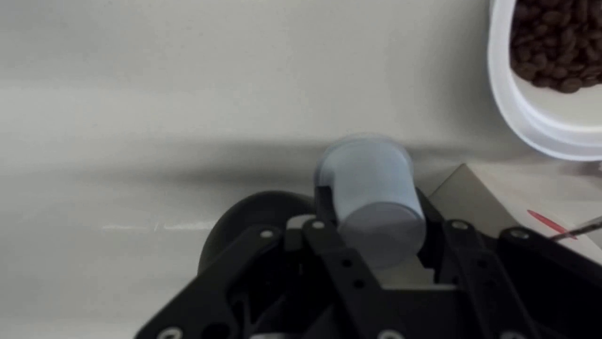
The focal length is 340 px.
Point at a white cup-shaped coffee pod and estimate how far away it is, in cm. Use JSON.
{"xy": [371, 181], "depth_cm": 14.8}
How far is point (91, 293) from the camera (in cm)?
27.2
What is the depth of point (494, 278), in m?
0.09
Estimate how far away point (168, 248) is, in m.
0.25
